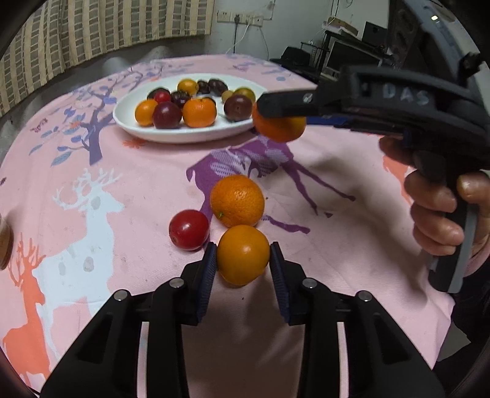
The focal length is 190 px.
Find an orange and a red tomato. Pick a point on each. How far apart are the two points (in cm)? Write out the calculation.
Orange: pixel (237, 202), depth ≈ 13.1 cm
Red tomato: pixel (189, 226), depth ≈ 12.7 cm
Difference across the image ≈ 3.7 cm
Depth difference = 13.1 - 12.7 = 0.4 cm
Total distance = √(difference across the image² + depth difference²) = √(3.7² + 0.4²) = 3.7 cm
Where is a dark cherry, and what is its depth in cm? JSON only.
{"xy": [237, 108], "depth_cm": 23.1}
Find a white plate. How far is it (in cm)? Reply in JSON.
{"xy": [123, 114], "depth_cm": 22.1}
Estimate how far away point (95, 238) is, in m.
0.131
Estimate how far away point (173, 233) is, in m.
0.127
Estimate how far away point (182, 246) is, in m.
0.129
